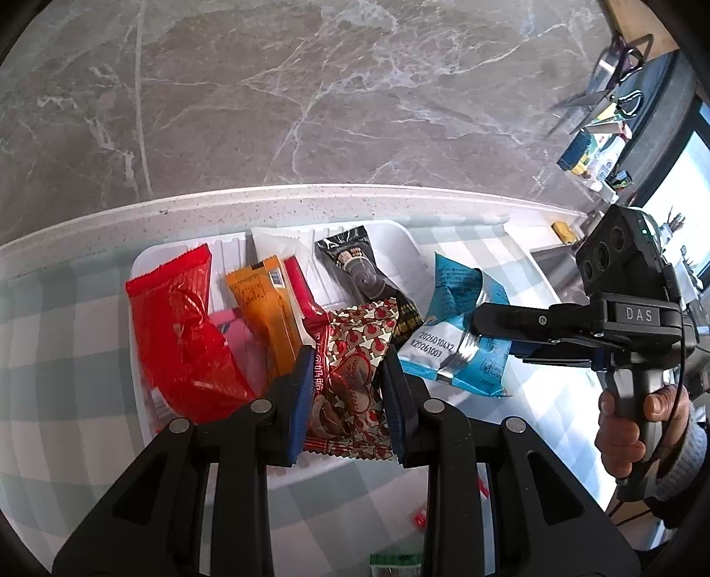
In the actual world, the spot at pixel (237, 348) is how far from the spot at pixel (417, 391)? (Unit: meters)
0.135 m
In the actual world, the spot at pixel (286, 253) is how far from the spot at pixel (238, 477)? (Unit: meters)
0.177 m
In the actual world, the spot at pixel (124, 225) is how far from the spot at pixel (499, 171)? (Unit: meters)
0.464 m
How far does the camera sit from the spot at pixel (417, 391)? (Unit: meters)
0.087 m
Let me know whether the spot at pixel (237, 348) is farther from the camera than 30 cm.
no
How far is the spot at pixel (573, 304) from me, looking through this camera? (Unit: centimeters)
11.0 cm
